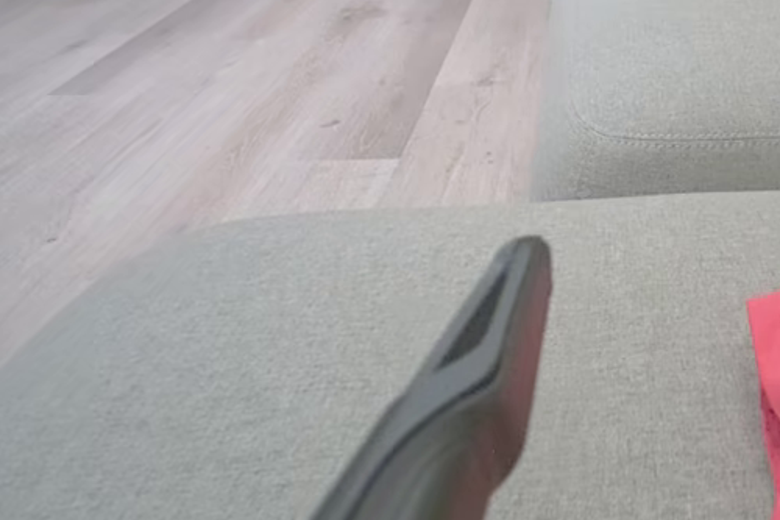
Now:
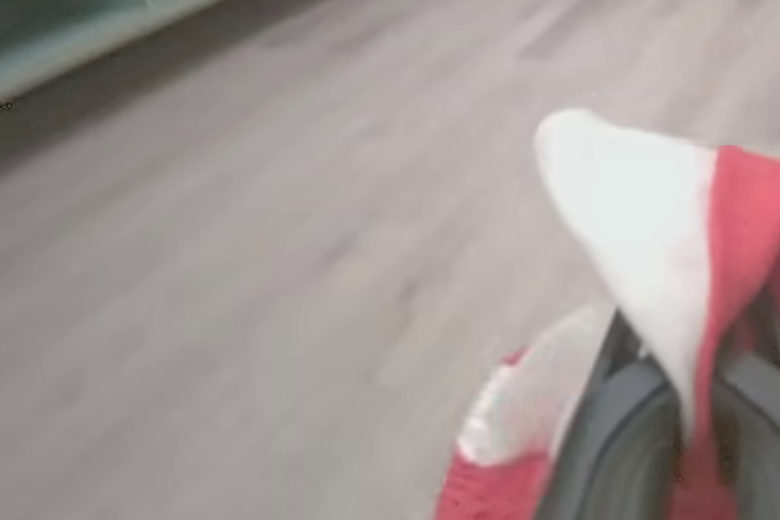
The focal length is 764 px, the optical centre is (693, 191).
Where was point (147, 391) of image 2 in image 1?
out of view
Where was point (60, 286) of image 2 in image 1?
out of view
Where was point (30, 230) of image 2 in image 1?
out of view
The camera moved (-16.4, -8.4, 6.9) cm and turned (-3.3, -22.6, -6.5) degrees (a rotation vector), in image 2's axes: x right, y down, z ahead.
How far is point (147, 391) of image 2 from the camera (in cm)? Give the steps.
In image 1: out of view, so can't triangulate
Depth ≈ 89.9 cm
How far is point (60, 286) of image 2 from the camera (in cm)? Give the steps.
In image 1: out of view, so can't triangulate
Depth ≈ 109.1 cm
